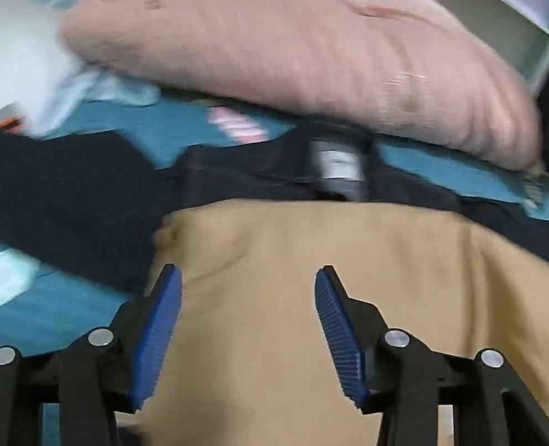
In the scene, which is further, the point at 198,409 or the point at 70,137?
the point at 70,137

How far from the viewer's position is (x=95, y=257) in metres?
0.292

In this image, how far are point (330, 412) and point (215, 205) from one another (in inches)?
8.05

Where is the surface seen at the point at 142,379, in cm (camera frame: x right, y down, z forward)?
(-3.0, 3.7, 7.0)

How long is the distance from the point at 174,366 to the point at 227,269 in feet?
0.287

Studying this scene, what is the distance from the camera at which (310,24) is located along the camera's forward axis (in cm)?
47.3

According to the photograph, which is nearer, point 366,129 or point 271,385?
point 271,385

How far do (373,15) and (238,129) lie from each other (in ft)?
1.133

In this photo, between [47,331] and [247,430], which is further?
[47,331]

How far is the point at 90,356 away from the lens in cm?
6.6

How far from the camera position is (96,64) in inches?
19.08

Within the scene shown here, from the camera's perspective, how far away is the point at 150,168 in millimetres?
374

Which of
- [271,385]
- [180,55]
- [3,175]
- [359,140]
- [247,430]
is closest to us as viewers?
[247,430]

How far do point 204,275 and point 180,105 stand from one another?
369mm

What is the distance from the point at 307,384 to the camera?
232 mm

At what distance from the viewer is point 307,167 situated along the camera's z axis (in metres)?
0.452

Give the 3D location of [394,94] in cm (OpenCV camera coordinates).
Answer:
(20.5, -21.0, 52.2)

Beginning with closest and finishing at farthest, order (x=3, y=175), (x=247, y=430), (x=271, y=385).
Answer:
(x=247, y=430) < (x=271, y=385) < (x=3, y=175)

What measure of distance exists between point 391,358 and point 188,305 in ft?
0.643

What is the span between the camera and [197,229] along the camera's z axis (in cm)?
27.9

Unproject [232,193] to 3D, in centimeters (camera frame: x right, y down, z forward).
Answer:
(-4.8, -3.4, 39.2)

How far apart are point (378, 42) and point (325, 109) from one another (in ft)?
0.509

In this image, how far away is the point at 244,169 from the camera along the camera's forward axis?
0.430 meters
